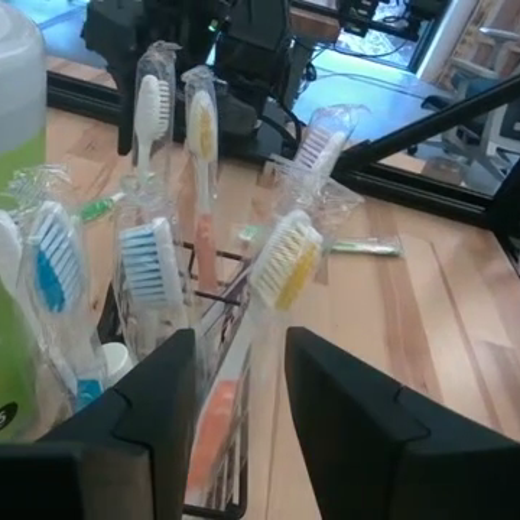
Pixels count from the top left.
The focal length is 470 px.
The TCP must translate sideways to align with the toothbrush @ (x=152, y=107), by four centimetres left.
The distance between the lens and the toothbrush @ (x=152, y=107) is twenty-three centimetres.
